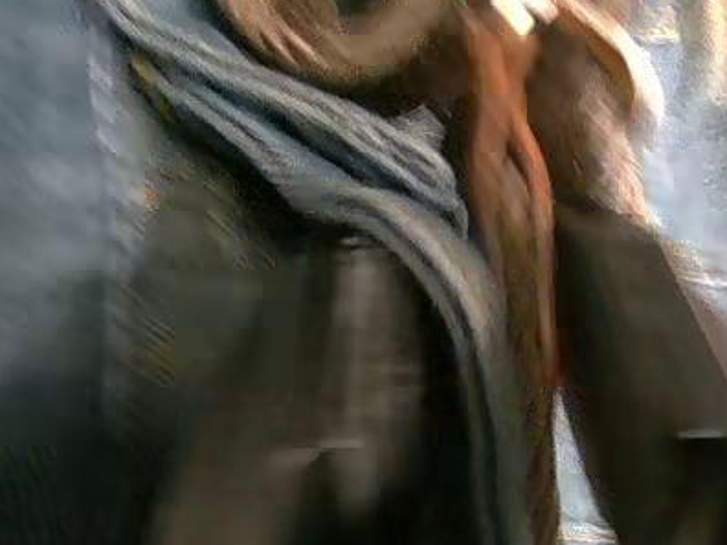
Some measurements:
[request] Which object lies further away from the lens, pixel <364, 378> or pixel <267, 140>?
(A) pixel <364, 378>
(B) pixel <267, 140>
[reply] B
[request] Work out how far pixel <250, 94> is from the camera's viewpoint.
(A) 0.092 m
(B) 0.045 m
[reply] A
[request] Please tell me the depth of pixel <516, 424> as seen from the camera.
(A) 0.135 m
(B) 0.448 m
(C) 0.074 m
(D) 0.246 m
[reply] C
[request] Order pixel <52, 59> and pixel <325, 355> by distance to the camera: which is closest?
(A) pixel <325, 355>
(B) pixel <52, 59>
[reply] A
[request] Is pixel <184, 59> more distant from the camera than 0.06 m?
(A) Yes
(B) No
[reply] A
[request] Length of the straight line joining pixel <250, 94> and pixel <267, 140>?
[reply] 0.007 m.
[request] How far is pixel <52, 59> from pixel <325, 355>?
(A) 0.070 m
(B) 0.034 m
(C) 0.144 m
[reply] A
